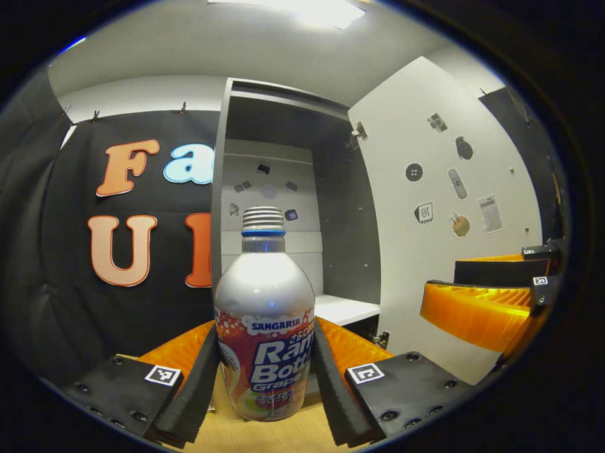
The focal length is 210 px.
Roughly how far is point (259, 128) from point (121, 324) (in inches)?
38.53

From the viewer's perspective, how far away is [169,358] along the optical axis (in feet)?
0.215

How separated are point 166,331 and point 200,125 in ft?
3.550

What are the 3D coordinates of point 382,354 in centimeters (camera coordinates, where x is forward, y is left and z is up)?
(8.3, -4.8, -7.7)

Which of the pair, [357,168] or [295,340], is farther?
[357,168]

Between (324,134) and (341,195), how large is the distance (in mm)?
254

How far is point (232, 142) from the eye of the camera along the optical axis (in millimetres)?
640

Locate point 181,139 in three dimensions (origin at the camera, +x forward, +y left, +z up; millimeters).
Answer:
(734, 537, 471)

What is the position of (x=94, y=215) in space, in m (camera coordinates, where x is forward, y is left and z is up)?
(0.476, 0.806, 0.057)

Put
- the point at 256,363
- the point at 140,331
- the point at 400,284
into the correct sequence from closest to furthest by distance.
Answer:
the point at 256,363 < the point at 400,284 < the point at 140,331

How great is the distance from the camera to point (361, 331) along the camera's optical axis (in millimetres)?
453

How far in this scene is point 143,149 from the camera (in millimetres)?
629

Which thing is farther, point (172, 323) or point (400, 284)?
point (172, 323)

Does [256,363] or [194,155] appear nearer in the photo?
[256,363]

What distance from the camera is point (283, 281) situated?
9.7 centimetres

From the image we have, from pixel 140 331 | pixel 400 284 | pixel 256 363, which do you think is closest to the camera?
pixel 256 363

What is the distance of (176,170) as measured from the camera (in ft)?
2.270

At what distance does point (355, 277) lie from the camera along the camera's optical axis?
52.3cm

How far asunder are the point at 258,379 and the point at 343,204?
54.9 centimetres

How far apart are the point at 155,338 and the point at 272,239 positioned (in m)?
0.814

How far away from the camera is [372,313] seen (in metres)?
0.395

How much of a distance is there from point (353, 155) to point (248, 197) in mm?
356

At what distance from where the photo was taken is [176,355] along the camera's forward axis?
0.070m
